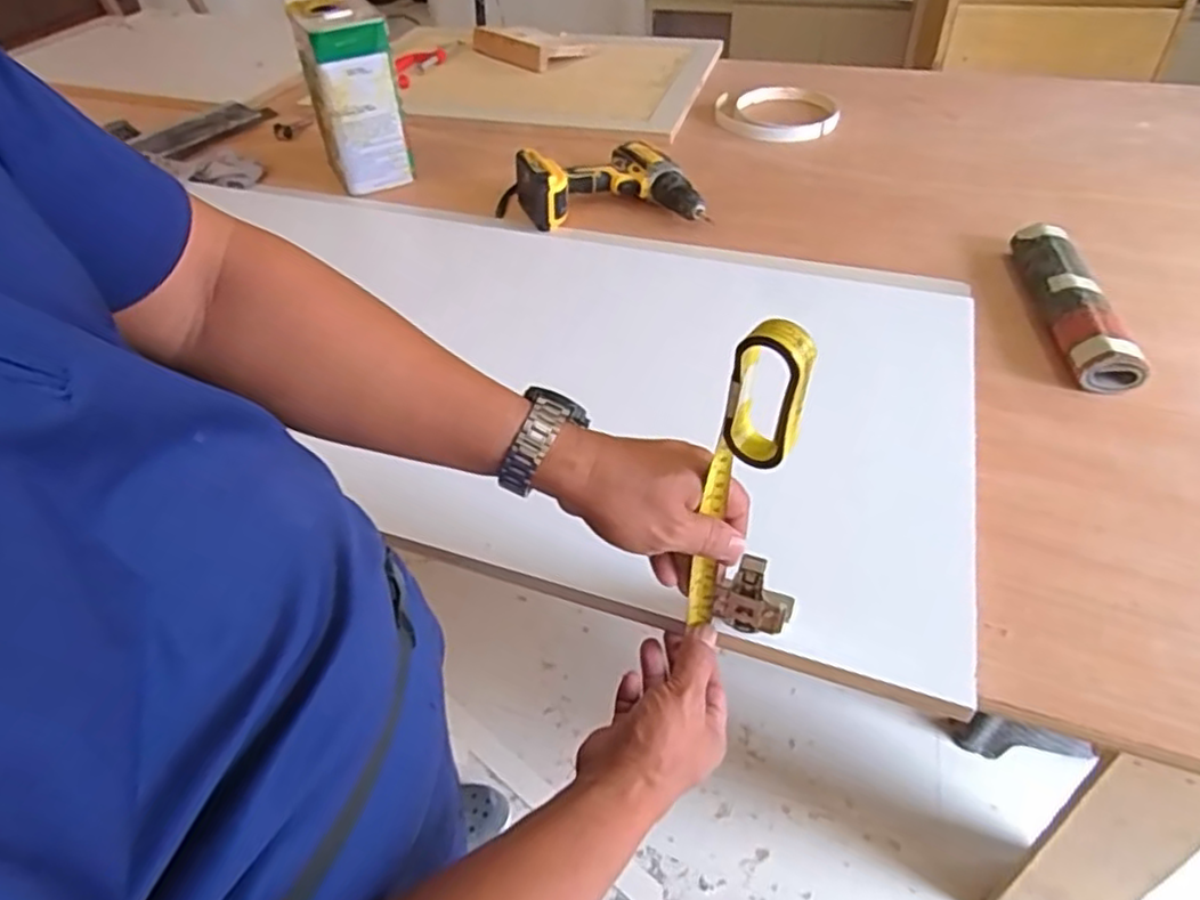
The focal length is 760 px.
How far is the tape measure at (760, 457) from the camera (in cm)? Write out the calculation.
Endpoints: (784, 318), (707, 624)
True size ≈ 18.2 cm
Size in pixels = sqrt((784 - 707)^2 + (624 - 318)^2) = 316 px
Depth = focal length * true size / size in pixels = 760 * 18.2 / 316 = 43.8 cm
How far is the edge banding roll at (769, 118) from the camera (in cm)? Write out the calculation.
Endpoints: (714, 114), (840, 114)
True size ≈ 20.5 cm
Size in pixels = 840 - 714 = 126 px
Depth = focal length * true size / size in pixels = 760 * 20.5 / 126 = 123.7 cm
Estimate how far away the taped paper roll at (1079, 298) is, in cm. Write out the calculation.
Endpoints: (1021, 228), (1124, 392)
True size ≈ 20.1 cm
Size in pixels = sqrt((1124 - 1021)^2 + (392 - 228)^2) = 194 px
Depth = focal length * true size / size in pixels = 760 * 20.1 / 194 = 78.7 cm
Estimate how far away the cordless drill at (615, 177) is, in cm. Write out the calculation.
Endpoints: (494, 211), (701, 195)
True size ≈ 28.1 cm
Size in pixels = sqrt((701 - 494)^2 + (211 - 195)^2) = 208 px
Depth = focal length * true size / size in pixels = 760 * 28.1 / 208 = 102.7 cm
